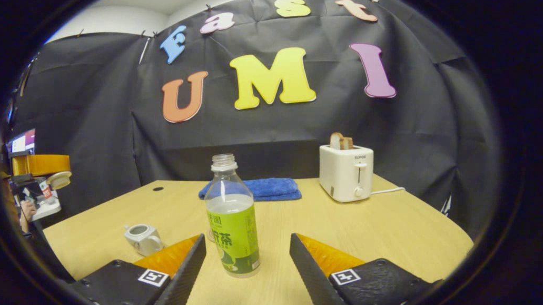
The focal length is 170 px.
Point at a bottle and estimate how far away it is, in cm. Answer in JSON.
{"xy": [229, 199], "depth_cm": 19.1}
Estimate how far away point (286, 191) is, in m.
0.53
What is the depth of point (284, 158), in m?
0.70
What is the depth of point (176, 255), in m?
0.10
